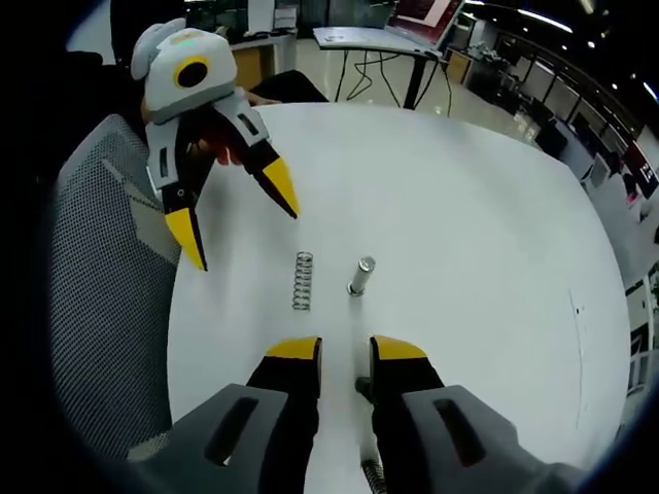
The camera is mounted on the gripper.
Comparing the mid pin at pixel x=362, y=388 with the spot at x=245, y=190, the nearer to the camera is the mid pin at pixel x=362, y=388.
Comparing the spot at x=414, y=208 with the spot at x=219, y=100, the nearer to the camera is the spot at x=219, y=100.
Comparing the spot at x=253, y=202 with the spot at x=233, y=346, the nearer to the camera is the spot at x=233, y=346.
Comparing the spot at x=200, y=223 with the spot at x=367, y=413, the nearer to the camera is the spot at x=367, y=413.
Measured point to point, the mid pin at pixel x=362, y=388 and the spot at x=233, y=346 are 11.8 centimeters apart.
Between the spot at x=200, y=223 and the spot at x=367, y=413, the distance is 26.8 centimeters.
